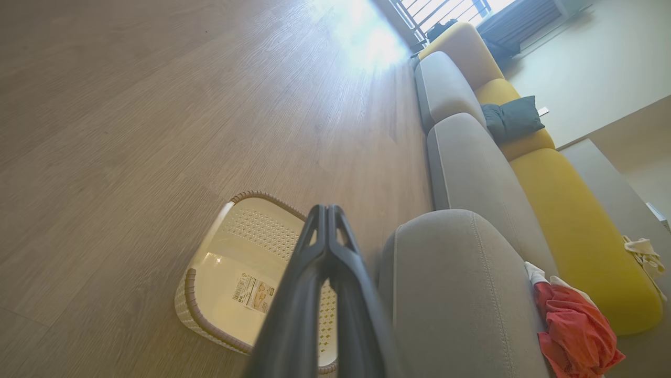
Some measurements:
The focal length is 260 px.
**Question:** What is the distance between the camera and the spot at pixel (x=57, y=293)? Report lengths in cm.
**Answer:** 32.6

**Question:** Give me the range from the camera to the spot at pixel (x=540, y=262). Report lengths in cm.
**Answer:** 94.0

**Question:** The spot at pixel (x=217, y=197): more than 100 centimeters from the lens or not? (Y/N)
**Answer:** N

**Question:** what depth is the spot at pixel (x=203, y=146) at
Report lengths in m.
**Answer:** 0.595

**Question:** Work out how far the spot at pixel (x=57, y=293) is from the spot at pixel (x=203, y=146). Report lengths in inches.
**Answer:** 14.3

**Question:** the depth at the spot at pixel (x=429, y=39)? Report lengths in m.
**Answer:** 2.752

